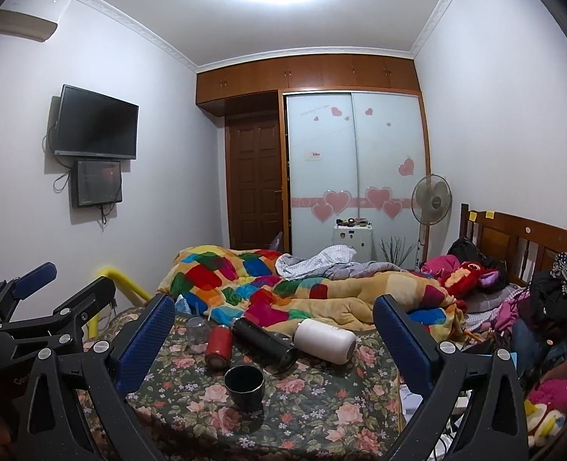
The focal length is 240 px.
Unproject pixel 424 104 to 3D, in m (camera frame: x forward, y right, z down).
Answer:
(1.883, 1.493, -1.310)

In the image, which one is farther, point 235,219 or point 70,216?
point 235,219

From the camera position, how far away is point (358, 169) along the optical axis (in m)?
2.189

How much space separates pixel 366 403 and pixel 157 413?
41.0 centimetres

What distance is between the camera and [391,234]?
7.261 feet

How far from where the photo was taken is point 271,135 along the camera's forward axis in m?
2.854

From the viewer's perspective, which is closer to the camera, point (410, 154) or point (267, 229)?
point (410, 154)

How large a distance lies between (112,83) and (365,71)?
7.611ft

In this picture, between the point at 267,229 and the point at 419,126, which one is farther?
the point at 267,229

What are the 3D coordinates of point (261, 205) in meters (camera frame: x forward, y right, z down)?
(3.035, -0.283, -0.321)

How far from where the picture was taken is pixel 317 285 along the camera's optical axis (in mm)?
1006

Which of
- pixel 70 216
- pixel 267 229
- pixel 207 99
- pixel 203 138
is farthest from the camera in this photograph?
pixel 267 229

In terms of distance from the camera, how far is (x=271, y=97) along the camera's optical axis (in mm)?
2347

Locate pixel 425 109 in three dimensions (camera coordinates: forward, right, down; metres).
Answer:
(1.896, 1.495, -1.250)

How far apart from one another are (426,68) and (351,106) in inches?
37.11

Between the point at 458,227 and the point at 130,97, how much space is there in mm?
2781

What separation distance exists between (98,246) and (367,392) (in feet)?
5.243

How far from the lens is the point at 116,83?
3.702ft

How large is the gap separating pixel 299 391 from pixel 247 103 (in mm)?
2828

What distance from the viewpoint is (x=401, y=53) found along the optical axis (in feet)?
5.842

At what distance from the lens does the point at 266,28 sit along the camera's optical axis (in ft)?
5.134

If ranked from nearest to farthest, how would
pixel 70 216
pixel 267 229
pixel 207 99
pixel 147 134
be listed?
pixel 70 216 → pixel 147 134 → pixel 207 99 → pixel 267 229

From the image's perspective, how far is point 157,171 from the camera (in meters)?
1.806
